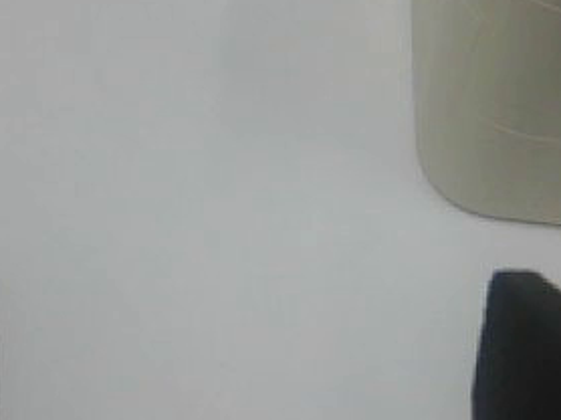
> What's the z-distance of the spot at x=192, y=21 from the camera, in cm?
approx. 47.3 centimetres
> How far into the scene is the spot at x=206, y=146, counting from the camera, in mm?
approx. 436 millimetres
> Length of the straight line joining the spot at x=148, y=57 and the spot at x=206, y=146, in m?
approx. 0.057 metres
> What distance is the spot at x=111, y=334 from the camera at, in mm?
approx. 386 millimetres
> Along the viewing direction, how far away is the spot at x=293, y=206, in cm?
approx. 42.4 centimetres
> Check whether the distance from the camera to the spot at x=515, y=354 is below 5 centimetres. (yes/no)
no
